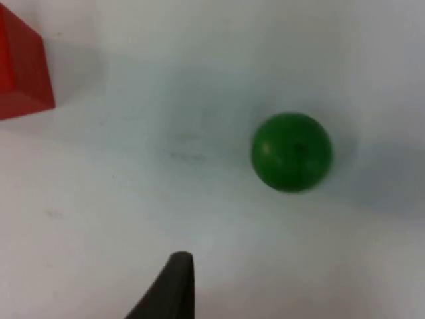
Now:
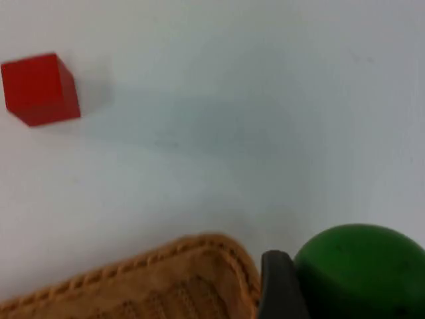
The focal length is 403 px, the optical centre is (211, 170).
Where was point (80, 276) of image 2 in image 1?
out of view
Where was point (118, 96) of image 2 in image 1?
[112, 71]
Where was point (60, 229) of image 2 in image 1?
[29, 285]
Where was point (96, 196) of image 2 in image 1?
[82, 234]
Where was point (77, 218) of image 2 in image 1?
[54, 268]
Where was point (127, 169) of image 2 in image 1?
[128, 193]
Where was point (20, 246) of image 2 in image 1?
out of view
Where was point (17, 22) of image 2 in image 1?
out of view
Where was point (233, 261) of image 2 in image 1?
out of view
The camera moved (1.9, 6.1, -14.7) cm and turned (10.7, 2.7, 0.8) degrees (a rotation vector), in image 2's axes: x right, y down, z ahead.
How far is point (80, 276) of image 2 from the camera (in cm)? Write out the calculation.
Same point in image 1: out of view, so can't triangulate
Depth by eye: about 29.8 cm
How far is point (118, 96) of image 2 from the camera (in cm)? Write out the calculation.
Same point in image 1: (112, 71)
Lens distortion: small
Corrected for the turn = (112, 71) rotated by (-10.7, -2.7, -0.8) degrees = (94, 149)
Disparity in y = 149 - 96 = 53 px
Pixels from centre = 149 - 170 = -21 px
Depth = (focal length * move down - pixels from centre * move ahead) / disparity = (403 * 6.1 - (-21) * (-14.7)) / 53 = (2458.3 - 308.7) / 53 = 2149.6 / 53 = 40.6 cm
